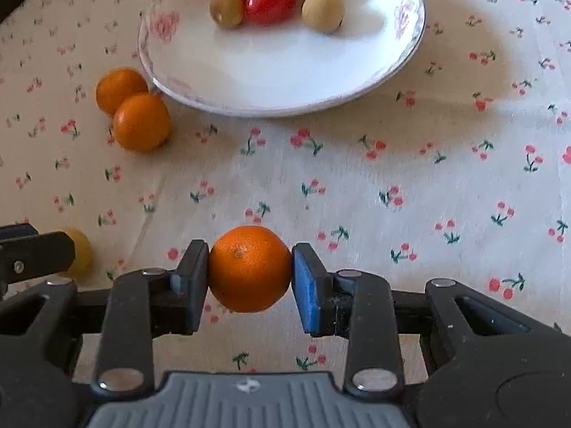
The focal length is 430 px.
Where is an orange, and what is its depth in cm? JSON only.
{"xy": [248, 262], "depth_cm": 12.6}
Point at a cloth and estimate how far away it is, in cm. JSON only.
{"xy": [518, 163], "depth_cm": 20.0}
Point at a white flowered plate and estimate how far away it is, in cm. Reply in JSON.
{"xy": [286, 69], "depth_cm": 26.4}
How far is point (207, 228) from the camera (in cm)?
21.8
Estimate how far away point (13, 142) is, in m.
0.277
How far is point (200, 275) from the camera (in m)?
0.114
